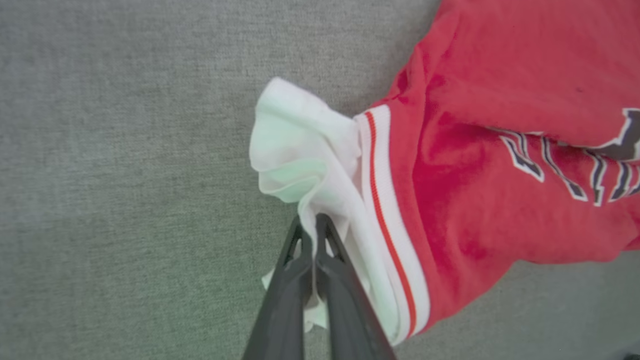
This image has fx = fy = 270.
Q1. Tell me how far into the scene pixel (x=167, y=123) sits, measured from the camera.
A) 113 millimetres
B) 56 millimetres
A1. A) 113 millimetres

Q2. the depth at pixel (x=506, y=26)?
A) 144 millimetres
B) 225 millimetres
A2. A) 144 millimetres

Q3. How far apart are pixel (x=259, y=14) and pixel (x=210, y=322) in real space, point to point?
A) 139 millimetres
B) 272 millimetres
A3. A) 139 millimetres

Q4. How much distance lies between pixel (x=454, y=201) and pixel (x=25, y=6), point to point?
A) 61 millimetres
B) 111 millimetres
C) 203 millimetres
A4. C) 203 millimetres

